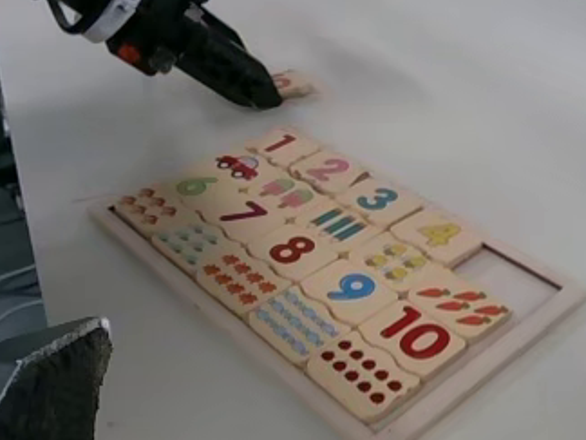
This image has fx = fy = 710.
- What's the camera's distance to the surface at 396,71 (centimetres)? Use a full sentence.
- In camera coordinates, the surface at 396,71 has a depth of 48.0cm.
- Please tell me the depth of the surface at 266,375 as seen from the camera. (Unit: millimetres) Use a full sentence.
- The surface at 266,375 appears at a camera distance of 267mm.
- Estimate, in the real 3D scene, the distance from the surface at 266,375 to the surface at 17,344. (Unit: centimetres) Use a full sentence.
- The surface at 17,344 lies at a distance from the surface at 266,375 of about 19.3cm.
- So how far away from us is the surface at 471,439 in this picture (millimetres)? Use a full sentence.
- The range from the camera to the surface at 471,439 is 239mm.
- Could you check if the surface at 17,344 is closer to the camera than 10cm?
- Yes.
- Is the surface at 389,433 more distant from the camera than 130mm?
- Yes.
